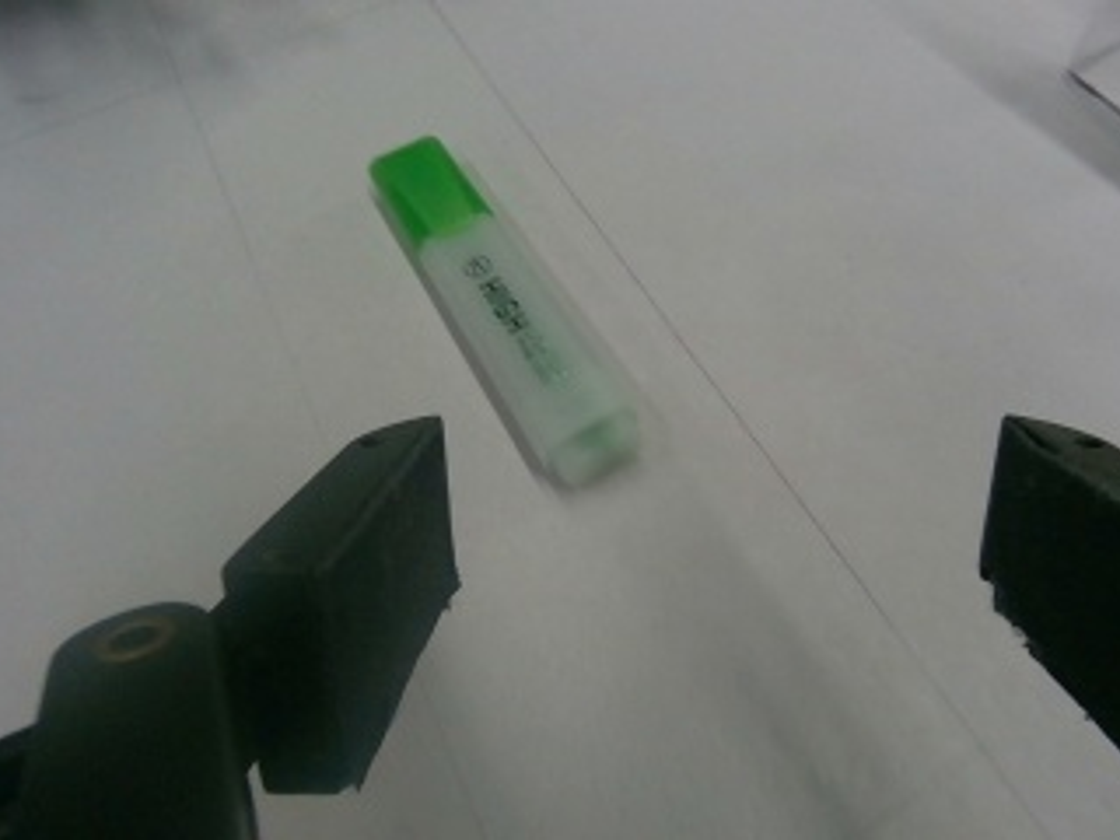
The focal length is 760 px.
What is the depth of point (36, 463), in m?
0.191
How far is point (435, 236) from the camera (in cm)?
20.3
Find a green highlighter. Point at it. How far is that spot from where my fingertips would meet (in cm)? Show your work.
Where the fingertips would meet: pixel (709, 463), depth ≈ 11.2 cm
Green highlighter: pixel (554, 383), depth ≈ 17.8 cm
Ahead = object depth − fingertip depth = 17.8 − 11.2 = 6.6 cm
Right of the fingertips ≈ -3.1 cm
Down from the fingertips ≈ -1.5 cm
Straight-line distance = √(ahead² + right² + down²) = √(6.6² + (-3.1)² + (-1.5)²) = 7.4 cm
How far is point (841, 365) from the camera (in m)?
0.193
